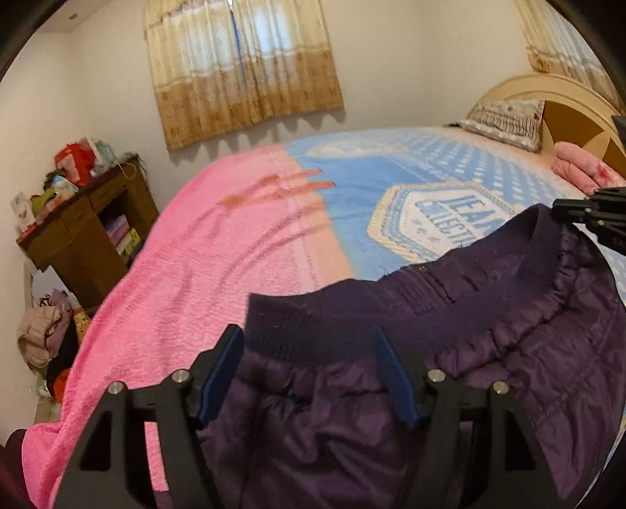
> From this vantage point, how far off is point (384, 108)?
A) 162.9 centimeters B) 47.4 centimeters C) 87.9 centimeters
A)
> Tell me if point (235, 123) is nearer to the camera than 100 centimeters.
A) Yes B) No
B)
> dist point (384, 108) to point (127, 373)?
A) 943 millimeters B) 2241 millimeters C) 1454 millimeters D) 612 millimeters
B)
